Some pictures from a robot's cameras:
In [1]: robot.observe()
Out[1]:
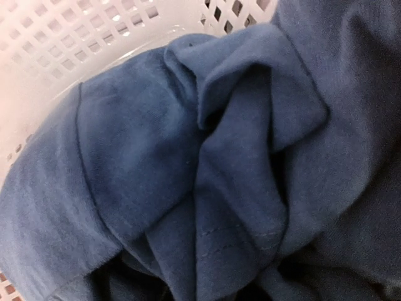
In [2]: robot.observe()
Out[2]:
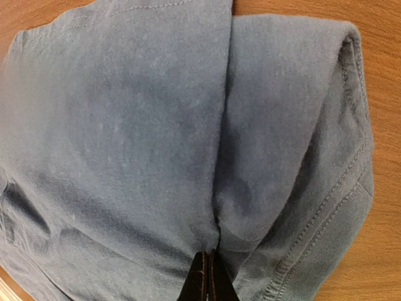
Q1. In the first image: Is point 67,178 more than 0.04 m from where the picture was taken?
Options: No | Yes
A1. Yes

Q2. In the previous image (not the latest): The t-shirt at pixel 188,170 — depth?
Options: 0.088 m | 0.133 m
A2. 0.088 m

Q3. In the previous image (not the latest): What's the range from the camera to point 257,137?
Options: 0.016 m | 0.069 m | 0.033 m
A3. 0.069 m

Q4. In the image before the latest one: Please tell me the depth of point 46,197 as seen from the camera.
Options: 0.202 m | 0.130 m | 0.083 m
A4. 0.083 m

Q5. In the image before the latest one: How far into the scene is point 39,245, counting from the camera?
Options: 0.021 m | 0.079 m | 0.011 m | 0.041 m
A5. 0.079 m

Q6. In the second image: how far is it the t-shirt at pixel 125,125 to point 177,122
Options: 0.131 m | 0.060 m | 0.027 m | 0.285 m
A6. 0.027 m

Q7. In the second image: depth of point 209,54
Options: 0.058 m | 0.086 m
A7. 0.086 m

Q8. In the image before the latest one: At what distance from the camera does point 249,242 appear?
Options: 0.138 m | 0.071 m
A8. 0.071 m

